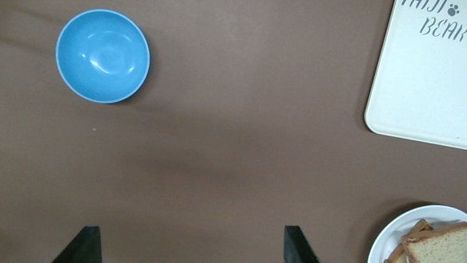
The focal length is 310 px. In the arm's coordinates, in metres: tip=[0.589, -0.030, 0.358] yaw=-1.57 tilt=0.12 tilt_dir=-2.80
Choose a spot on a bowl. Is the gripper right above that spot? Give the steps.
Bowl: at (102, 54)
Going straight down, the gripper lands at: (197, 108)
Gap right in the image ~ -0.146 m
Gap up in the image ~ 0.092 m
Image right, in the arm's axes = (cos(yaw), sin(yaw)) = (cos(-1.57), sin(-1.57)) = (0.001, -1.000)
Image up, in the arm's axes = (-sin(yaw), cos(yaw)) = (1.000, 0.001)
Move = gap right * image right + gap up * image up = -0.146 * (0.001, -1.000) + 0.092 * (1.000, 0.001) = (0.092, 0.146) m
New position = tip + move = (0.589, -0.030) + (0.092, 0.146) = (0.681, 0.116) m
Length of the move = sqrt(0.092**2 + 0.146**2) = 0.173 m
Lined up (within 0.02 m)? 0.173 >= 0.02, so no
